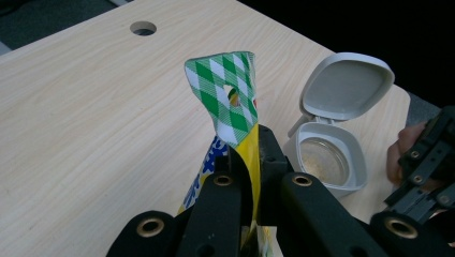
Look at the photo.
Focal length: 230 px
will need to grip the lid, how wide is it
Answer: 0.077 m
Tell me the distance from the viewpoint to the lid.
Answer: 0.228 m
